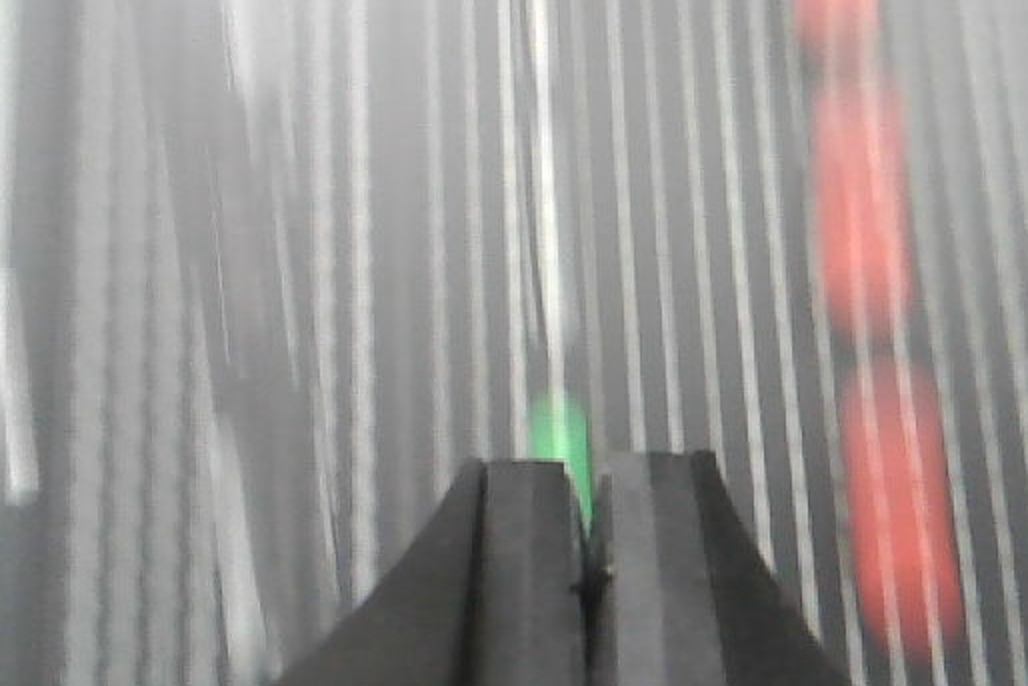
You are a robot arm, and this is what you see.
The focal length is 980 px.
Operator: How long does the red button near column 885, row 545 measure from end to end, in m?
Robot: 0.114 m
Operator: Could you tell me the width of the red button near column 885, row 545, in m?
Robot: 0.038 m
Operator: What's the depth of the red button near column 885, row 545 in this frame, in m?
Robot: 0.379 m
